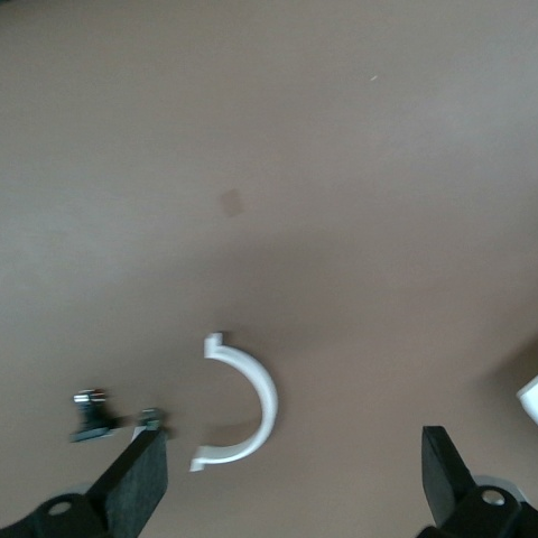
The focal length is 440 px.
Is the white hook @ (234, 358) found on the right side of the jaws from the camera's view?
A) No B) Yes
A)

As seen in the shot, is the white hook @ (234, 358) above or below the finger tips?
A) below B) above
B)

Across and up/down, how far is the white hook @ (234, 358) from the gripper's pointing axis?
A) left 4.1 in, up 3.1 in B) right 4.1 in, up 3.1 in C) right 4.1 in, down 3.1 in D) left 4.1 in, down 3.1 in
D)

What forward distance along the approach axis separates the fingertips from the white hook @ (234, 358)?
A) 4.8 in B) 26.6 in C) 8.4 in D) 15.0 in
D)

